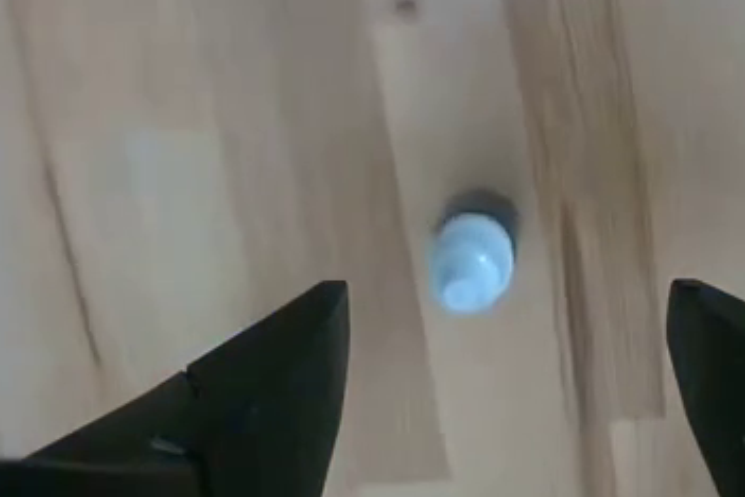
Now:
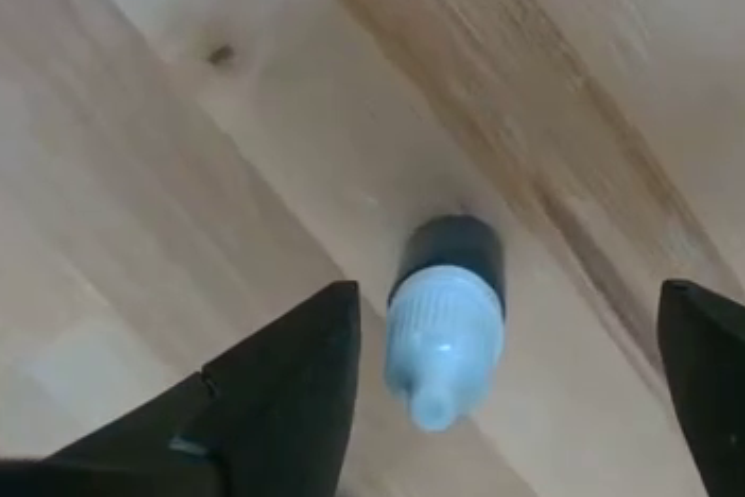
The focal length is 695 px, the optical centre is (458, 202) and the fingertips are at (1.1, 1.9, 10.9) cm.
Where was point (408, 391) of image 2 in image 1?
[446, 280]
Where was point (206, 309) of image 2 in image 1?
[287, 175]
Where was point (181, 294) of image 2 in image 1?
[275, 153]
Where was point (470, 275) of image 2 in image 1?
[504, 233]
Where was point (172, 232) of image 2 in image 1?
[296, 107]
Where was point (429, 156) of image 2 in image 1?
[504, 145]
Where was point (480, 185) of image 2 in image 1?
[527, 183]
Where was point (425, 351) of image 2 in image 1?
[467, 259]
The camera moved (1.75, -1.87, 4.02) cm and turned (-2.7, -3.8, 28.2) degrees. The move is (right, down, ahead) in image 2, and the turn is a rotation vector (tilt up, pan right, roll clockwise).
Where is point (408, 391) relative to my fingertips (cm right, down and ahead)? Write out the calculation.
In image 1: (446, 280)
Lens distortion: small
With the camera's turn undone = (446, 280) rotated by (2.7, 3.8, -28.2) degrees = (521, 234)
Shift in y = 234 − 391 = -157 px
Pixels from centre = 234 − 202 = 32 px
Depth = (focal length × move down − pixels from centre × move ahead) ÷ shift = (695 × (-1.87) − 32 × 4.02) ÷ (-157) = (-1299.65 − 128.64) ÷ (-157) = -1428.29 ÷ (-157) = 9.1 cm
Right of the camera = (x − centre x) × depth ÷ focal length = (408 − 458) × 9.1 ÷ 695 = -0.7 cm
Down from the camera = (y − centre y) × depth ÷ focal length = (391 − 202) × 9.1 ÷ 695 = 2.5 cm
From the fingertips = (right, down, depth) − fingertips = (-0.7, 2.5, 9.1) − (1.1, 1.9, 10.9) = (-1.8, 0.6, -1.8) cm
Between the fingers? yes
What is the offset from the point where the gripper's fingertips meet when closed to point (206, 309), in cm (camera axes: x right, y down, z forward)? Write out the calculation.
In image 1: (287, 175)
Lens distortion: small
With the camera's turn undone = (287, 175) rotated by (2.7, 3.8, -28.2) degrees = (333, 216)
Shift in x = 333 − 206 = 127 px
Pixels from centre = 333 − 458 = -125 px
Depth = (focal length × move right − pixels from centre × move ahead) ÷ shift = (695 × 1.75 − (-125) × 4.02) ÷ 127 = (1216.25 − (-502.5)) ÷ 127 = 1718.75 ÷ 127 = 13.5 cm
Right of the camera = (x − centre x) × depth ÷ focal length = (206 − 458) × 13.5 ÷ 695 = -4.9 cm
Down from the camera = (y − centre y) × depth ÷ focal length = (309 − 202) × 13.5 ÷ 695 = 2.1 cm
From the fingertips = (right, down, depth) − fingertips = (-4.9, 2.1, 13.5) − (1.1, 1.9, 10.9) = (-6.0, 0.2, 2.6) cm
Between the fingers? no
